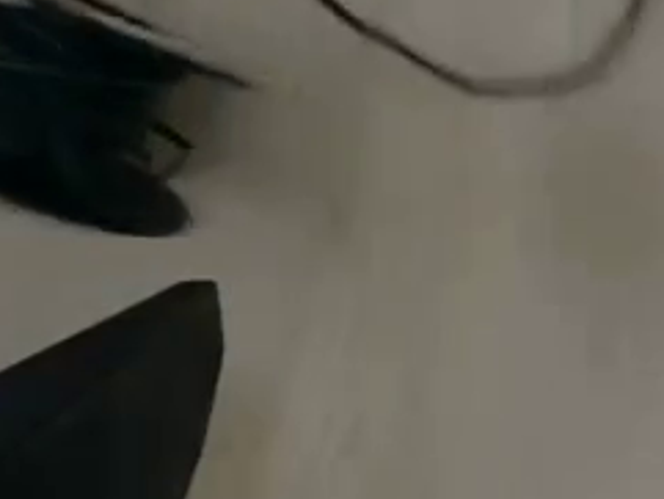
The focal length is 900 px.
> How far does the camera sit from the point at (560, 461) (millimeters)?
212 millimeters, roughly.
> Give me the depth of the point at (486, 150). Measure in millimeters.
I'd say 201 millimeters.
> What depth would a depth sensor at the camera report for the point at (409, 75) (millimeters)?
About 200 millimeters from the camera.
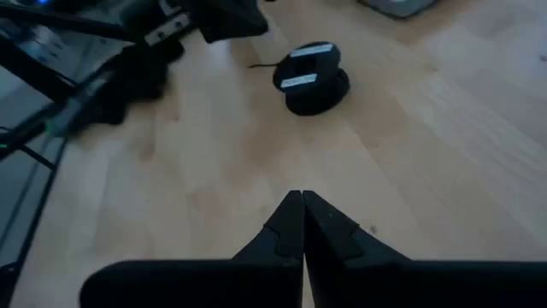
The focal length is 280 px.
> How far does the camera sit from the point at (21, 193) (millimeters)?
457 millimeters, roughly.
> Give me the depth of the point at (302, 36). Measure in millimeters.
I'd say 357 millimeters.
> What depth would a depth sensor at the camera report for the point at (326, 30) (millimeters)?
About 341 millimeters from the camera.
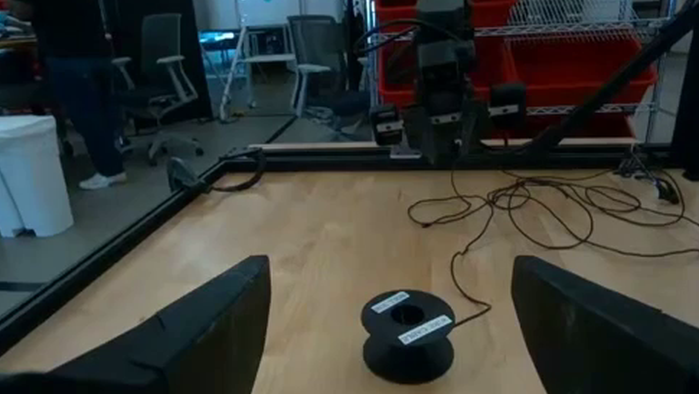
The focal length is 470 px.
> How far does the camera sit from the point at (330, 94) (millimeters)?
3496 millimeters, roughly.
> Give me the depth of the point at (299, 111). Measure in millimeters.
I'd say 3493 millimeters.
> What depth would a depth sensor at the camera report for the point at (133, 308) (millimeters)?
About 435 millimeters from the camera.
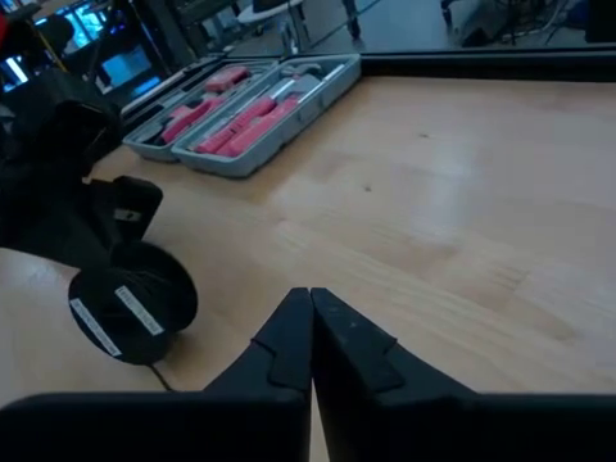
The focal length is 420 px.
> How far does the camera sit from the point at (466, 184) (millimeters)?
283 millimeters, roughly.
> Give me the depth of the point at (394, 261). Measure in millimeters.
I'd say 253 millimeters.
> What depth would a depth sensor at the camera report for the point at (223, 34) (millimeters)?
About 2596 millimeters from the camera.
